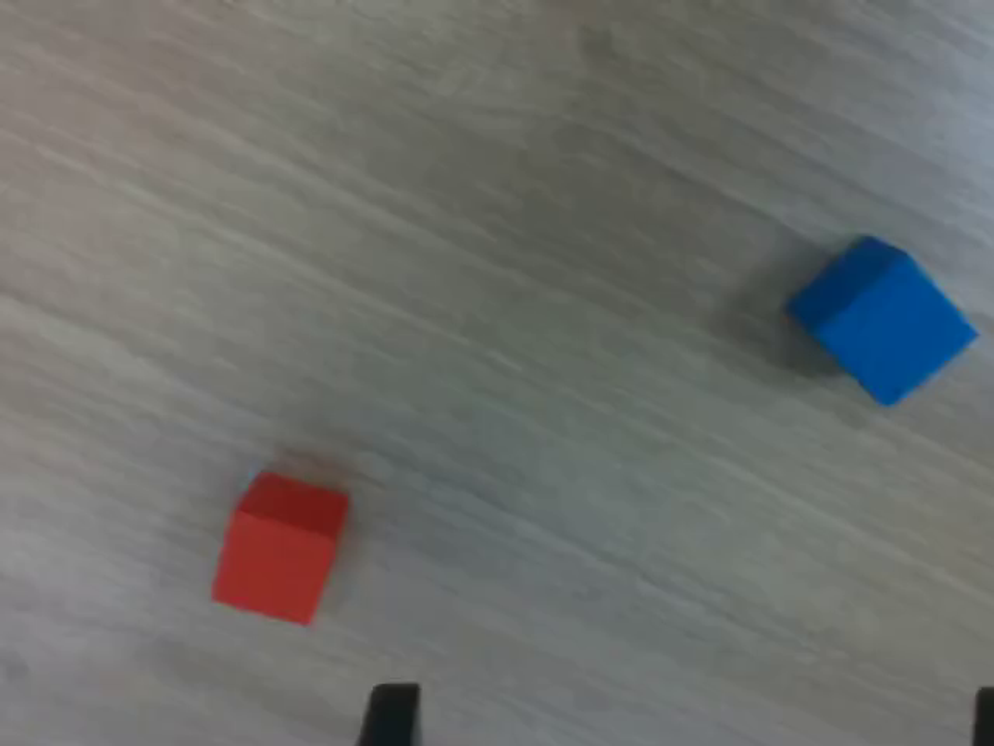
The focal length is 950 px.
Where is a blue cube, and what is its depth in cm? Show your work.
Pixel: (875, 310)
Edges: (831, 264), (931, 374)
Size in pixels = sqrt((931 - 831)**2 + (374 - 264)**2) = 149 px
True size ~ 3.5 cm
Distance = focal length * true size / size in pixels = 950 * 3.5 / 149 = 22.3 cm
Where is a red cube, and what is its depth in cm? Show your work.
Pixel: (281, 543)
Edges: (261, 612), (298, 481)
Size in pixels = sqrt((298 - 261)**2 + (612 - 481)**2) = 136 px
True size ~ 3.4 cm
Distance = focal length * true size / size in pixels = 950 * 3.4 / 136 = 23.8 cm
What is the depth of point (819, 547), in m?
0.253
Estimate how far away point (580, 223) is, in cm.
23.0
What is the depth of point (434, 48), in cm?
22.0
